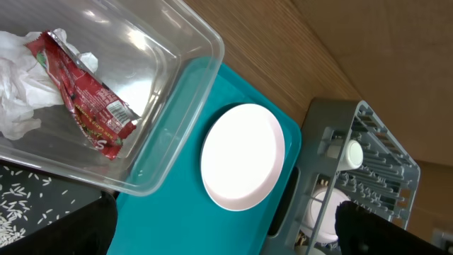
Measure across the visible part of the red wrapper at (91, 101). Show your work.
Real span ≈ 12.9 cm
Edge pixels: (39, 37), (122, 140)
Span in pixels = √((122 − 39)² + (140 − 37)²) = 132 px
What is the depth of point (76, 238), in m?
0.071
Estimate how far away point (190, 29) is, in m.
0.250
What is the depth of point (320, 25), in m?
0.484
